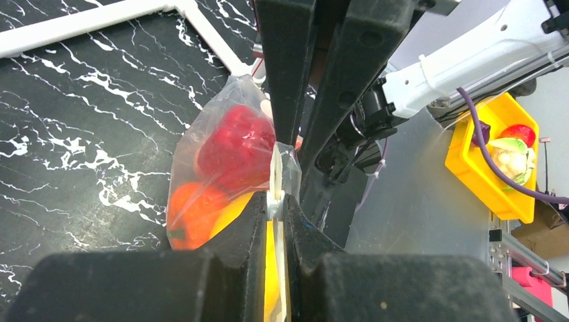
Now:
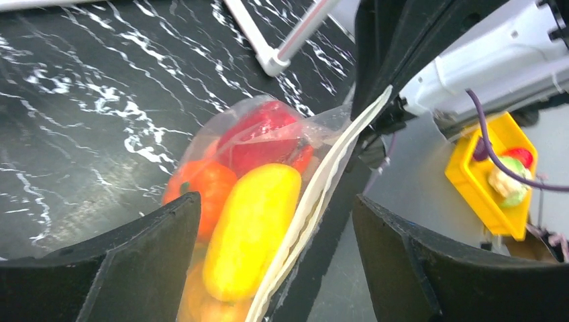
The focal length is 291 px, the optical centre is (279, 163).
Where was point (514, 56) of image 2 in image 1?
[505, 50]
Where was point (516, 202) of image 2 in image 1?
[522, 183]
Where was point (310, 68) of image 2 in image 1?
hidden
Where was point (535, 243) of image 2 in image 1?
[544, 210]
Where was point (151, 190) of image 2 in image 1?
[134, 243]
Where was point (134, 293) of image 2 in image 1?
on the gripper
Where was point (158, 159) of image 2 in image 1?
[137, 207]
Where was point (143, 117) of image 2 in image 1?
[115, 164]
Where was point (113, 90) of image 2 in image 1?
[78, 140]
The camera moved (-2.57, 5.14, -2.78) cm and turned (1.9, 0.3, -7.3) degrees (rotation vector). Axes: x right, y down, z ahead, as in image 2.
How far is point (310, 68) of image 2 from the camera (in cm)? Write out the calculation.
Same point in image 1: hidden, so can't triangulate
Estimated depth ≈ 60.2 cm
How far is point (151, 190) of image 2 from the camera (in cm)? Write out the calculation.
Same point in image 1: (134, 243)
Lens distortion: small
With the camera's turn undone = (134, 243) rotated by (-1.9, -0.3, 7.3) degrees = (121, 234)
Parallax in y = 234 − 190 = 44 px
Pixels from centre = 234 − 163 = 71 px
Depth = (focal length × move down − pixels from centre × move ahead) / parallax = (291 × 5.14 − 71 × (-2.78)) / 44 = (1495.74 − (-197.38)) / 44 = 1693.12 / 44 = 38.5 cm
